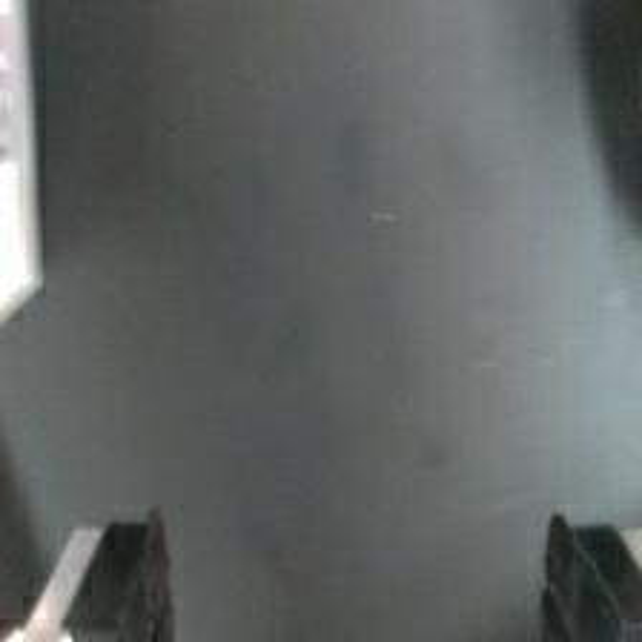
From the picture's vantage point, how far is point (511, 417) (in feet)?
0.516

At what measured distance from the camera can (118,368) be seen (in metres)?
0.140

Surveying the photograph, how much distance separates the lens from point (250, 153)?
135 mm

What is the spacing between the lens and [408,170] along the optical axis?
14.1 centimetres

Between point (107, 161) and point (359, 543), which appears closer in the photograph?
point (107, 161)

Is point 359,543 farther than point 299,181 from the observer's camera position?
Yes

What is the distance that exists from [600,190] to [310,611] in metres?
0.126

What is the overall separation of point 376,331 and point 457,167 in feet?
0.126

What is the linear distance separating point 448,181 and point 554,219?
3.7 centimetres

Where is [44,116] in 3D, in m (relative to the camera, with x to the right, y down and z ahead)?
(-0.079, -0.031, 0.127)

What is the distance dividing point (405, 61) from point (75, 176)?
9.8 centimetres

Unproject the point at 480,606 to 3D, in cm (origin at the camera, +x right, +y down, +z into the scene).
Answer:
(5.7, 6.0, 16.7)

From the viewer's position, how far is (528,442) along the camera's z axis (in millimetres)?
159

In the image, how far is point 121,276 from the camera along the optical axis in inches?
5.35

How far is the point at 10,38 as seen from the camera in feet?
0.400

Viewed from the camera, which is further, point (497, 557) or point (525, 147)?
point (497, 557)

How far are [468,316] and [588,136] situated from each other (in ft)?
0.162

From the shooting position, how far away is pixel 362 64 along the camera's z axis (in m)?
0.135

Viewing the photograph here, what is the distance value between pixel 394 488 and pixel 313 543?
0.097 feet

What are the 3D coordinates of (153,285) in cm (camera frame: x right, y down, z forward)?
(-5.2, -0.5, 13.7)

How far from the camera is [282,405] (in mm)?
147
